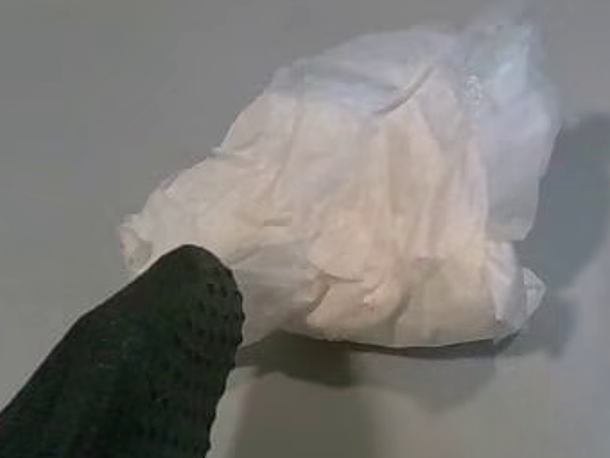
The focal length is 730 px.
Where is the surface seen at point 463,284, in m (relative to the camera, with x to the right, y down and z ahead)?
(0.023, 0.008, 0.104)

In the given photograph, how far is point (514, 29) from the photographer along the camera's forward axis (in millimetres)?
121

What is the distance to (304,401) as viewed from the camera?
0.122 m

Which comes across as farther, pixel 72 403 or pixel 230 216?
pixel 230 216

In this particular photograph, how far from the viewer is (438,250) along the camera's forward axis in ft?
0.342

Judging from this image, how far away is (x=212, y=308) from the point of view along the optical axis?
91 mm

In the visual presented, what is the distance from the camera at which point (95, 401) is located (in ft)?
0.222

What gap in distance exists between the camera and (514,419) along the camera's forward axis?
0.109 meters

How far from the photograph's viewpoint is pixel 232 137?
125 millimetres

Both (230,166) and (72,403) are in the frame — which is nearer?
(72,403)

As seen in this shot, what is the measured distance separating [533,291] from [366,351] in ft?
0.105

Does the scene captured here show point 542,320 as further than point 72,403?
Yes

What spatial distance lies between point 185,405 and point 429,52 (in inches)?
2.80

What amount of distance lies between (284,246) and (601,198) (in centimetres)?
7.1

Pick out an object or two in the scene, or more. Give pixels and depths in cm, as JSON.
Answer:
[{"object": "crumpled wad", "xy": [370, 207], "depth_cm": 10.7}]

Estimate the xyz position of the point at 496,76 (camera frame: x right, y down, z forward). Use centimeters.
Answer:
(3.1, -2.5, 11.3)

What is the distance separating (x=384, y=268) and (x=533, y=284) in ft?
0.079

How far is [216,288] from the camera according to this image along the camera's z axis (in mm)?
93
